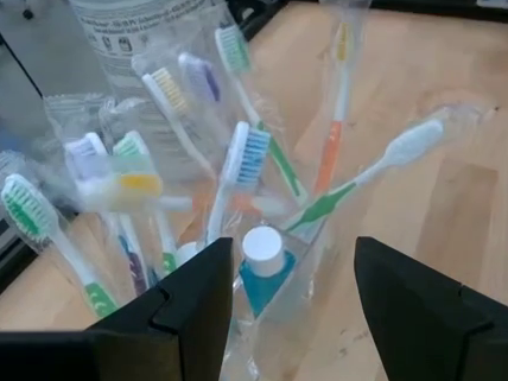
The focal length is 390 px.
Question: Is the white cap near column 262, row 240 too wide for the robot's fingers, which open to 40 millimeters? Write 1 for yes and 0 for no.
Answer: 0

Question: Find the toothbrush near column 33, row 215 in the image. Is the white cap near column 262, row 240 to the right or left of it?
Answer: Right.

